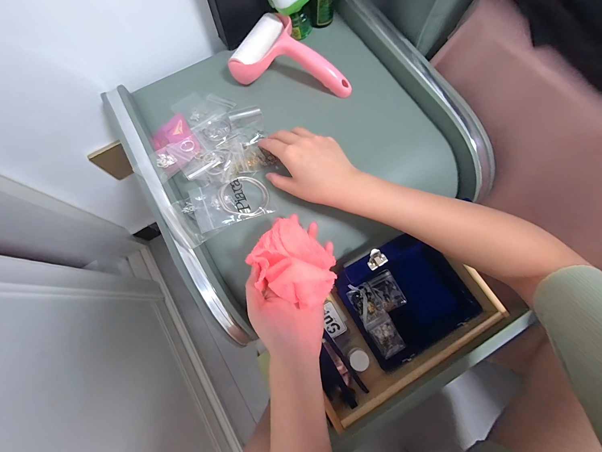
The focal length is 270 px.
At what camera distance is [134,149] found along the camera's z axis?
364 mm

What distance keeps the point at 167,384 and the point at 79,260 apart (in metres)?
0.385

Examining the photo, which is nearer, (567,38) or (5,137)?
(567,38)

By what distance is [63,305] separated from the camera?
445 mm

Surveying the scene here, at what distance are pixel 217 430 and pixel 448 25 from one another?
0.923 metres

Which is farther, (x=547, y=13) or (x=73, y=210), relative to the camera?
(x=73, y=210)

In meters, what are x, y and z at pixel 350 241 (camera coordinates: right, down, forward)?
(0.071, 0.022, 0.384)

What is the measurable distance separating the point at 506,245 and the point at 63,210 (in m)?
0.765

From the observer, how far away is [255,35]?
40.1 centimetres

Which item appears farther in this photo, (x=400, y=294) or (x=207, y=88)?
(x=400, y=294)

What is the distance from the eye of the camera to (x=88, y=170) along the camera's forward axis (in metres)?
0.594

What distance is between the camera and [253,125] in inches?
15.54

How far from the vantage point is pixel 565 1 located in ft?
0.925

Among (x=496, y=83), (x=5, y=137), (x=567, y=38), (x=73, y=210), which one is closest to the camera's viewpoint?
(x=567, y=38)

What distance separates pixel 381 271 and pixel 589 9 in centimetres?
42.3

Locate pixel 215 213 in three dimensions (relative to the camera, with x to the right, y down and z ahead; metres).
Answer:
(-0.107, -0.016, 0.335)

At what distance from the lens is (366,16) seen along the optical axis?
42.9cm

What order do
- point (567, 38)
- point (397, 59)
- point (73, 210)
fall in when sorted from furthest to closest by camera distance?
point (73, 210) → point (397, 59) → point (567, 38)

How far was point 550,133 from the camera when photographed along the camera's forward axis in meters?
0.333

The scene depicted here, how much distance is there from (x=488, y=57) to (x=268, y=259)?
1.315 feet

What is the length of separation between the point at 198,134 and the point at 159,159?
2.54 inches

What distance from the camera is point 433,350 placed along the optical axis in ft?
1.480

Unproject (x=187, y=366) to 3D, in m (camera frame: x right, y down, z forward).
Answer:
(-0.291, 0.360, 0.684)
